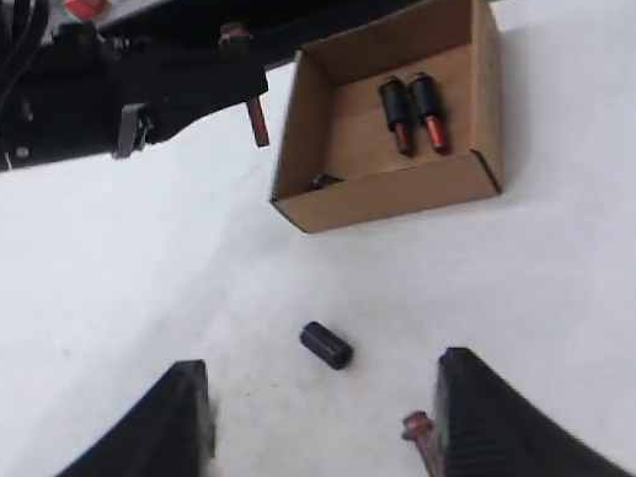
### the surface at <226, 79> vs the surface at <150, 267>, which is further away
surface at <150, 267>

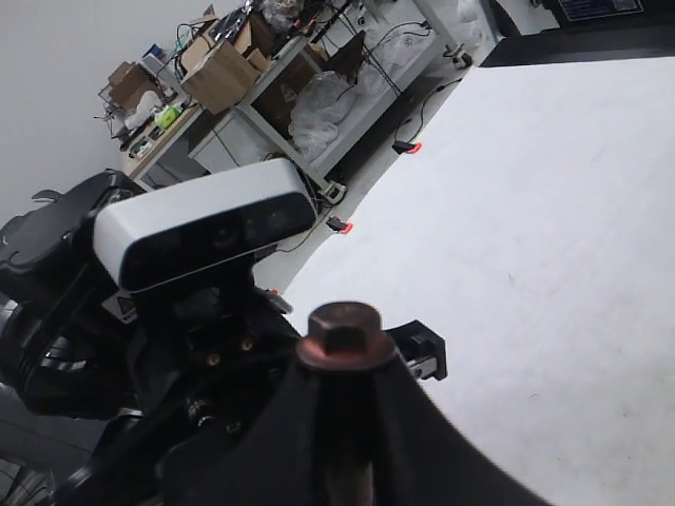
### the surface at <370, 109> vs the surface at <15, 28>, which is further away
surface at <15, 28>

